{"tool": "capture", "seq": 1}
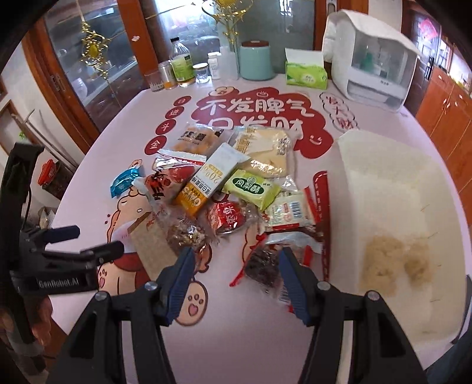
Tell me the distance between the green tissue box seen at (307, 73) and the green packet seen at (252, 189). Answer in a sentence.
It comes to 0.449 m.
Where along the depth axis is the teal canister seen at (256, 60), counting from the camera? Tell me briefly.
Estimated at 0.418 m.
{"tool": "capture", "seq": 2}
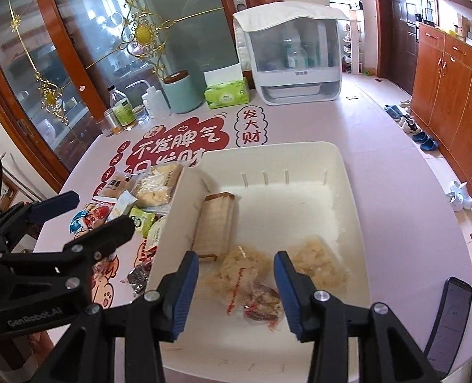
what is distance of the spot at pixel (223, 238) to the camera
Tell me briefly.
0.309 m from the camera.
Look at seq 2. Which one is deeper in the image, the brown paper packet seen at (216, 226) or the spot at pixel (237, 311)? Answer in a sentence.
The brown paper packet seen at (216, 226) is deeper.
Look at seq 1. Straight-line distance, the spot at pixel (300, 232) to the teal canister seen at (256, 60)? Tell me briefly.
Approximately 0.512 m.
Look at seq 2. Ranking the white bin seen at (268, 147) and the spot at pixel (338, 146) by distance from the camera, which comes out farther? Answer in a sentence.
I'd go with the spot at pixel (338, 146).
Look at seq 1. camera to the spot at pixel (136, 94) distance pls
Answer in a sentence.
Its depth is about 1.373 m.
